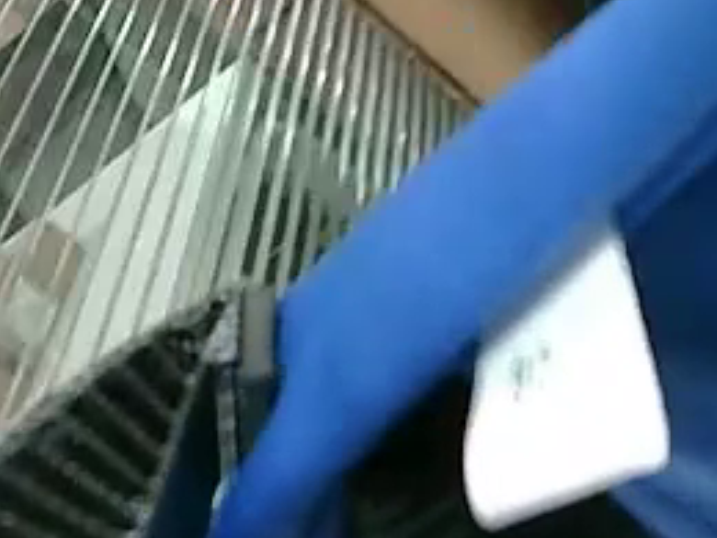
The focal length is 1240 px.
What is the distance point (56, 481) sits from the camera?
101mm

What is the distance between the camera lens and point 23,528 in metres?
0.096

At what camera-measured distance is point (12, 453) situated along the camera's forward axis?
0.103 meters

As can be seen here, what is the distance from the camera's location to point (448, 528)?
0.095 meters
